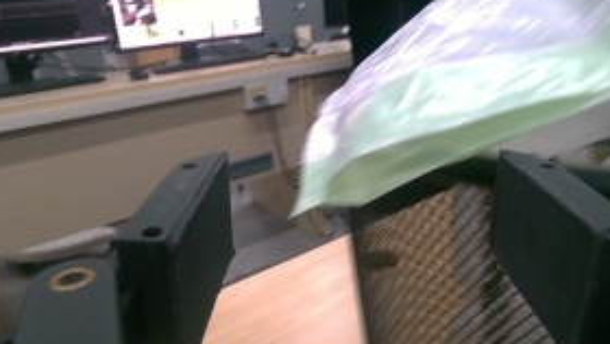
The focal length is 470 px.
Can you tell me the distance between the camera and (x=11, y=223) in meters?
1.344

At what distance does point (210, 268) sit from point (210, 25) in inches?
73.95

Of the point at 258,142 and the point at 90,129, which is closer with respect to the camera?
the point at 90,129

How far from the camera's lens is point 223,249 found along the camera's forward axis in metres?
0.099

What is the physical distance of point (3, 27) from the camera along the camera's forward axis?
1.526m

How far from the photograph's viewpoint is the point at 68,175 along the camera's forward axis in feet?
4.556

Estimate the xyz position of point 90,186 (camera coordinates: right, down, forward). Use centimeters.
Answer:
(-64.6, 4.2, 143.2)

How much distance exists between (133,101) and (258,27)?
0.716m

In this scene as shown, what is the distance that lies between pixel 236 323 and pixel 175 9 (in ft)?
5.006

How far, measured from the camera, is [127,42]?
1710 millimetres

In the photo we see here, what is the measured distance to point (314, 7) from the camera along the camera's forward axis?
4.640 m

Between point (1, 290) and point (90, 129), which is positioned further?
point (1, 290)

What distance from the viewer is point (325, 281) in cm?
56.5

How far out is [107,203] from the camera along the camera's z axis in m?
1.471

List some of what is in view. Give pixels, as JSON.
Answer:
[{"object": "bag", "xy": [462, 94]}]

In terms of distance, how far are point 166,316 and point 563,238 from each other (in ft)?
0.213

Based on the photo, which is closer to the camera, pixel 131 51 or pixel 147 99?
pixel 147 99

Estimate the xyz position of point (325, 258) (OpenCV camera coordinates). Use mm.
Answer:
(27, 111, 617)
